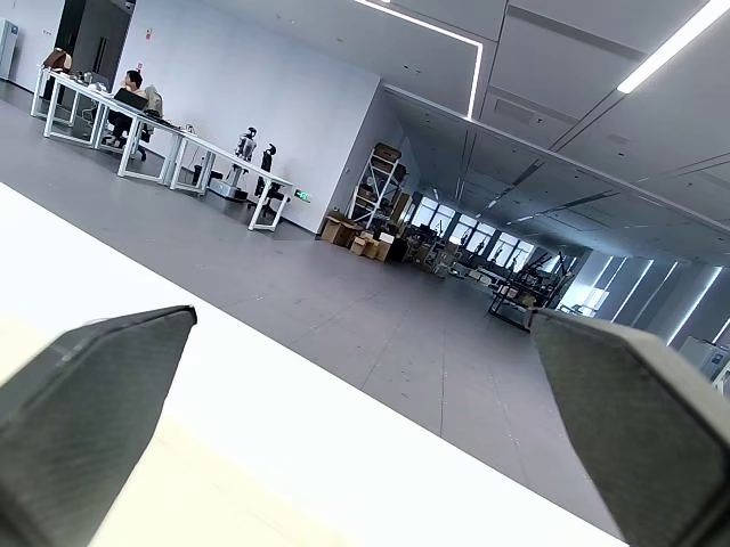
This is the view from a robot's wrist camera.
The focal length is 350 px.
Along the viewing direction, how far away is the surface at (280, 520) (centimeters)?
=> Roughly 23.0 cm.
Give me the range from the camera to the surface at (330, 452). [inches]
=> Roughly 12.1 in.
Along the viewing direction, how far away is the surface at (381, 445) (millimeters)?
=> Roughly 343 mm.
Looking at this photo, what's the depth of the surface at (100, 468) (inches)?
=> Roughly 2.4 in.
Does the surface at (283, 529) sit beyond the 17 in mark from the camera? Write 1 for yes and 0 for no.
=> 0
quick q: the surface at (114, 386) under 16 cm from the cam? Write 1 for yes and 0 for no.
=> 1
